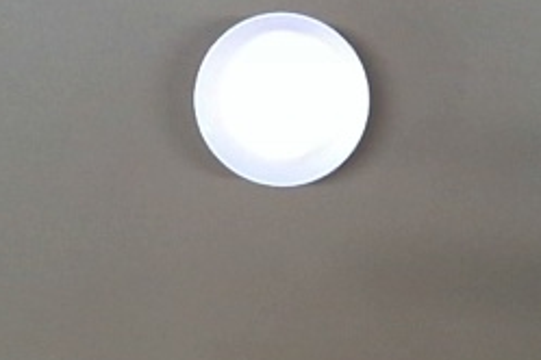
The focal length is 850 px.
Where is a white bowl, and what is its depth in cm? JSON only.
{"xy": [279, 85], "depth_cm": 61.1}
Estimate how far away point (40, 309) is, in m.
0.65
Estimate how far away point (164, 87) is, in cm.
61.9
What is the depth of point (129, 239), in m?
0.64
